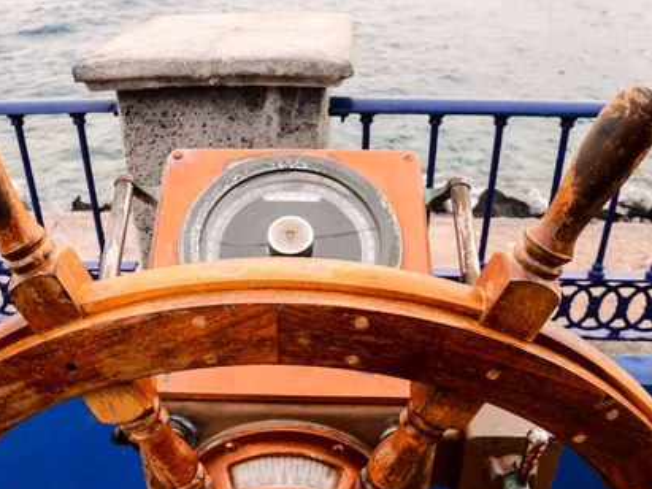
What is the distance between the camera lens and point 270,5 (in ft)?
57.1

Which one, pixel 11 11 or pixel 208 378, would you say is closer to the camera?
pixel 208 378

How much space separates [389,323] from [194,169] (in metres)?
0.93

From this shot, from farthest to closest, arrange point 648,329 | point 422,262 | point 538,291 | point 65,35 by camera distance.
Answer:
point 65,35 → point 648,329 → point 422,262 → point 538,291

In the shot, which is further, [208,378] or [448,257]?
[448,257]

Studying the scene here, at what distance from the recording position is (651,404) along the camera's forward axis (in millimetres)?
740

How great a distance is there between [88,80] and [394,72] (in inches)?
417

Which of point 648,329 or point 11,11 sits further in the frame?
point 11,11

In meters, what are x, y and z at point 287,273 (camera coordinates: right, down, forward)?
(-0.04, 0.03, 0.66)

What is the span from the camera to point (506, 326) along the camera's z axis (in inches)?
25.7

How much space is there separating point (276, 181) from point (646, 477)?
0.92 m

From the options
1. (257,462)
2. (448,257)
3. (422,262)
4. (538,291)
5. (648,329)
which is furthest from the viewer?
(448,257)

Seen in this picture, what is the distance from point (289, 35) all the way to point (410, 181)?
1159 millimetres

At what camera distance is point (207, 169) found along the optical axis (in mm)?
1476

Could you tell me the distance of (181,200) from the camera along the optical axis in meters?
1.43

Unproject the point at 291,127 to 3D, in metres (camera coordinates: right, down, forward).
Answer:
(-0.12, -0.39, 2.35)

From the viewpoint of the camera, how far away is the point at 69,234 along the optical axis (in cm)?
414

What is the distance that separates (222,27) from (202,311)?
2144 mm

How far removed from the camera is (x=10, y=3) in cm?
1807

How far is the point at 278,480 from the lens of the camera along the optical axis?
103 centimetres

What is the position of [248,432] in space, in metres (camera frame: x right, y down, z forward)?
(-0.12, 0.29, 1.08)

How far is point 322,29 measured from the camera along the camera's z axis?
99.7 inches

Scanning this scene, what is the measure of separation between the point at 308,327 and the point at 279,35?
194 centimetres
